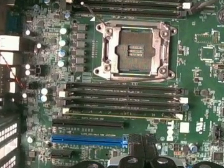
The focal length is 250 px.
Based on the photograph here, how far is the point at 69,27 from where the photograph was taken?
12.34 inches

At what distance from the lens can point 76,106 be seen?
1.040 ft

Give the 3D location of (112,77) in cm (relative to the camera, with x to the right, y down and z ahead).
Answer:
(0.1, -0.8, 31.4)

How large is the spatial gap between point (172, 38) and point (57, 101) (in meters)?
0.168

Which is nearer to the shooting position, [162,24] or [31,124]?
[162,24]

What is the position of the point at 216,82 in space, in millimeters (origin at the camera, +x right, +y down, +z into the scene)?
(135, -2, 308)

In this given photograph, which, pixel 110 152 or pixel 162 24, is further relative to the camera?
pixel 110 152

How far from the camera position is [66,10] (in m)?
0.311

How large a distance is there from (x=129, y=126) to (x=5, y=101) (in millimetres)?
157

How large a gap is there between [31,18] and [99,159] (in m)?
0.202

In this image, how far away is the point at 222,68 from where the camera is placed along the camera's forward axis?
0.296 m

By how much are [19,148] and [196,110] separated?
234 mm

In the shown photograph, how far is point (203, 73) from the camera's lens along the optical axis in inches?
12.12

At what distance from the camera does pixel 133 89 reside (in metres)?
0.312

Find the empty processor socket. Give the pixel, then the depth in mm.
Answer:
(132, 50), 308 mm

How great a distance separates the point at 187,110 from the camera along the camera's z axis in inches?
12.32

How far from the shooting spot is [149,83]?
31.2 centimetres
